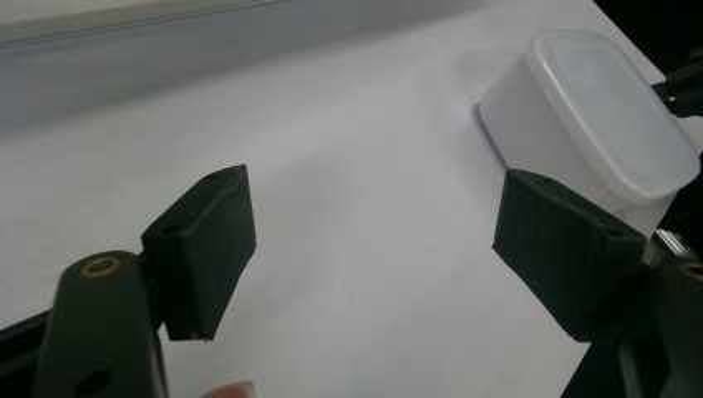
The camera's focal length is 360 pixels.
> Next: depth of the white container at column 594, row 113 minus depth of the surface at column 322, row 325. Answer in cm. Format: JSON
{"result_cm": 4.9}
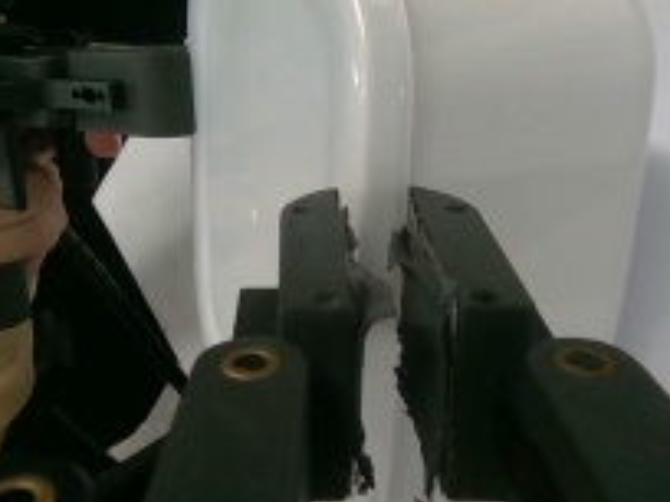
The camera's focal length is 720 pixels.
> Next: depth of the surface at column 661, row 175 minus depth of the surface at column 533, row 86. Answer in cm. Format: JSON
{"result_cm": 4.8}
